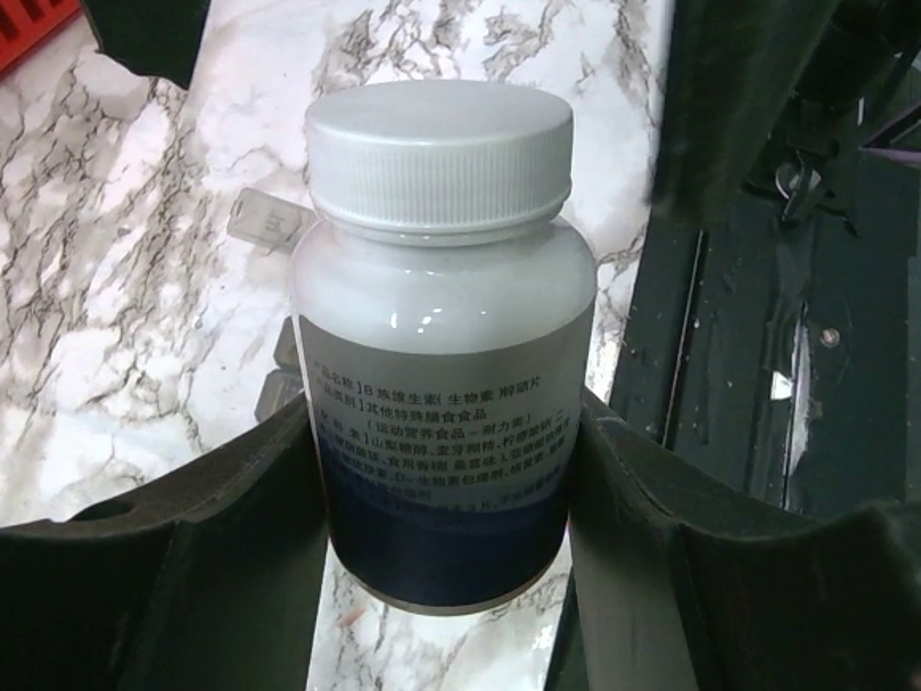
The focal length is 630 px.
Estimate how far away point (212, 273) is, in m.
0.329
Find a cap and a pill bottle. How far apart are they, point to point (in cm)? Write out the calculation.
Cap: pixel (408, 156), depth ~ 7.6 cm
Pill bottle: pixel (444, 288), depth ~ 8.4 cm
Offset across the image ~ 1.6 cm
Depth offset = 8.4 - 7.6 = 0.8 cm
Straight-line distance = sqrt(offset across the image**2 + depth offset**2) = sqrt(1.6**2 + 0.8**2) = 1.8 cm
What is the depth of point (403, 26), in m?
0.402
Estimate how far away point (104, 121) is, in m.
0.356
